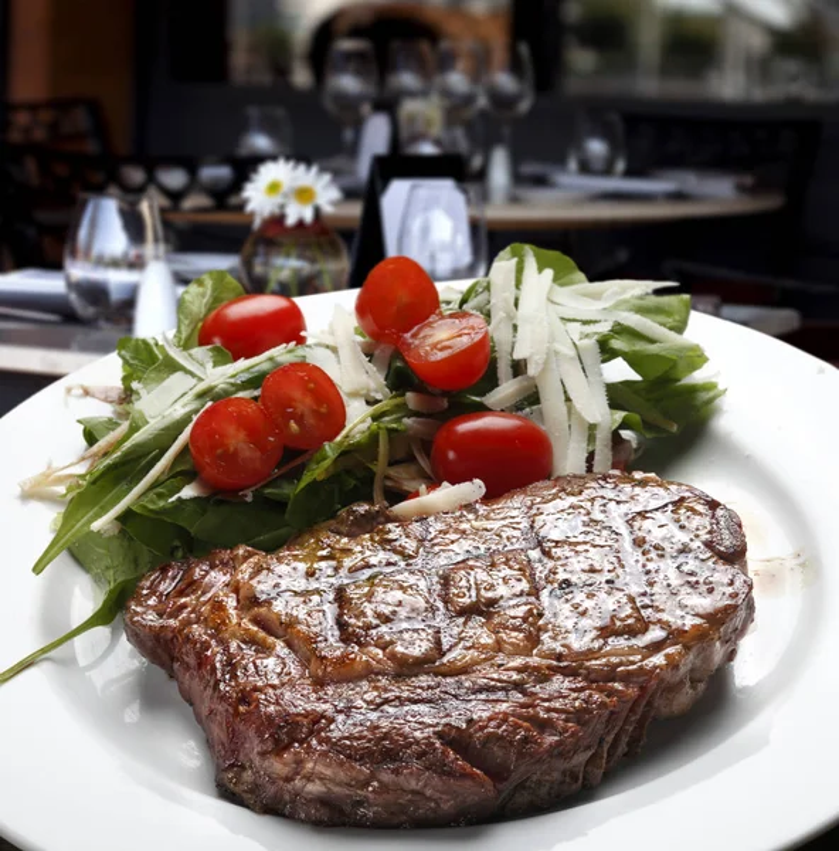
Question: Hey, how wide's the cherry tomato @ [492, 451] (millimetres)? Answer in JSON.
Answer: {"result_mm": 25}

Question: If you stretched a string from the grilled steak @ [449, 648] straight to the cherry tomato @ [492, 451], how long would it be (millimetres)? Answer in JSON.
Answer: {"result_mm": 115}

Question: i need the depth for the grilled steak
In millimetres, please. Answer in JSON.
Answer: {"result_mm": 413}

